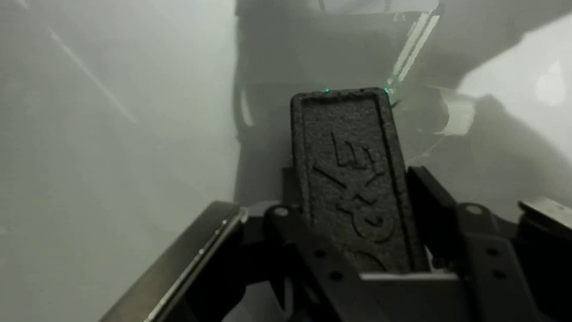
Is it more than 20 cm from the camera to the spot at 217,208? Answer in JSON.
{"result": false}
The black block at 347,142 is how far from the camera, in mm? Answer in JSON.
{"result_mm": 175}
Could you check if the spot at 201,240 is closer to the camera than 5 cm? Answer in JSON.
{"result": false}
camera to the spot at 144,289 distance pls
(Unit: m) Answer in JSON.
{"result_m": 0.089}
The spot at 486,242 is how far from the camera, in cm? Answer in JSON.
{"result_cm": 10.0}
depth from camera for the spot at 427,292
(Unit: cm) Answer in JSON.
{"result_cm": 9.1}
